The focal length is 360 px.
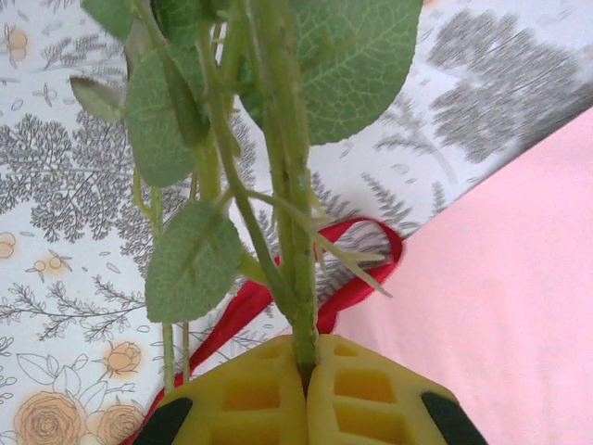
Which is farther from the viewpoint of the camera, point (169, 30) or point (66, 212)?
point (66, 212)

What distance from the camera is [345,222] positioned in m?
0.208

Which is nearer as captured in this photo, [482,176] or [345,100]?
[345,100]

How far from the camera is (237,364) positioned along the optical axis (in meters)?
0.076

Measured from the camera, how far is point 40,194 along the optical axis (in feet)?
0.678

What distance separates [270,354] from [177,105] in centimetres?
6.2

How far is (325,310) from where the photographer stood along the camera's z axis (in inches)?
7.85

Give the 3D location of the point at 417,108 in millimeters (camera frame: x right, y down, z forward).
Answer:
(70, -68, 213)

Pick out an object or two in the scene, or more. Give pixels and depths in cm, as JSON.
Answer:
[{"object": "flowers", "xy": [295, 233], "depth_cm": 7.2}]

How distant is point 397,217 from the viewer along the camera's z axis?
212 mm

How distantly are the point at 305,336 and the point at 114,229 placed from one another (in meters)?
0.170

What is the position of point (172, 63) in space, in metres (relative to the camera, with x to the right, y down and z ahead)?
(-0.030, -0.038, 0.086)

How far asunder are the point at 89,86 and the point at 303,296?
0.610 ft

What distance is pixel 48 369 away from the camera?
205mm

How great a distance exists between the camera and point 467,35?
0.214 m

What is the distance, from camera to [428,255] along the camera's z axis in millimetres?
212

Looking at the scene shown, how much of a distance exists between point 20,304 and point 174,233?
0.593ft
